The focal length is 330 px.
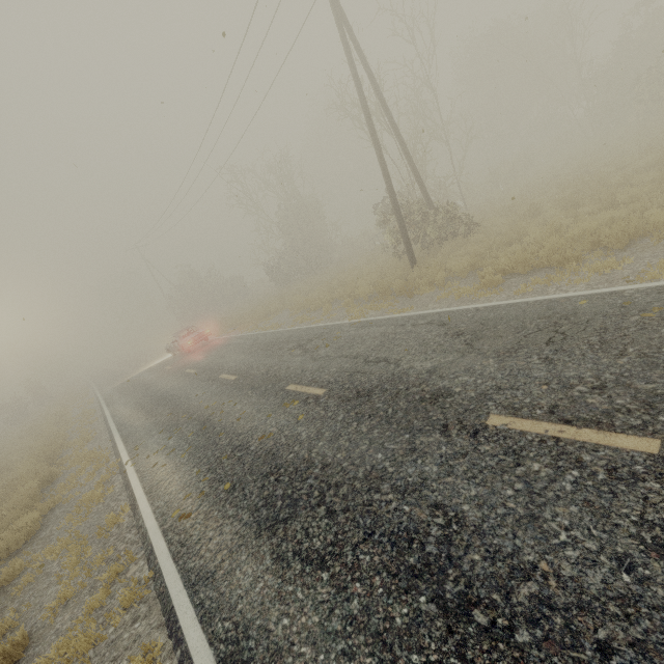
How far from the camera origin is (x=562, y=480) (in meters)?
2.97

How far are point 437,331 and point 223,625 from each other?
19.1ft

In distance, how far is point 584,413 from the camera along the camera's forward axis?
11.4ft

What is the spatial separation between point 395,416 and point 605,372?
2604 mm

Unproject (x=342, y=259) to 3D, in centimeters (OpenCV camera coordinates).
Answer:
(92, -611, 2814)

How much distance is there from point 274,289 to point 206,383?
897 inches

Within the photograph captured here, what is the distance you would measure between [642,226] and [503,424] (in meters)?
6.65

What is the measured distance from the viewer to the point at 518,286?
7.80 meters

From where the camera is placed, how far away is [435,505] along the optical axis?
3.34 meters

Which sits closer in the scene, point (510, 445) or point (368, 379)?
point (510, 445)

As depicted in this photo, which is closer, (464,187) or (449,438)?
(449,438)

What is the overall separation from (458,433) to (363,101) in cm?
1267

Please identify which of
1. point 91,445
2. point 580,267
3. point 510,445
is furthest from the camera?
point 91,445

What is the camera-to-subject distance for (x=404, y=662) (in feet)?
7.84

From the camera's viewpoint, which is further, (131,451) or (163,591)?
(131,451)

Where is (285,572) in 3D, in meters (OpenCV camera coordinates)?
(-0.49, 2.55, 3.52)

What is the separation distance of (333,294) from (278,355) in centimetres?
782

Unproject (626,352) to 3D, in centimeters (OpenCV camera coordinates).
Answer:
(356, 24, 402)

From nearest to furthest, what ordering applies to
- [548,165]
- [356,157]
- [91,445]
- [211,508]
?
[211,508] → [91,445] → [548,165] → [356,157]

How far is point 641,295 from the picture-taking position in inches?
198

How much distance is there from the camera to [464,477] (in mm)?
3473

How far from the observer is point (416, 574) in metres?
2.87

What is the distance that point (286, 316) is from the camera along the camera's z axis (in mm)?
18125
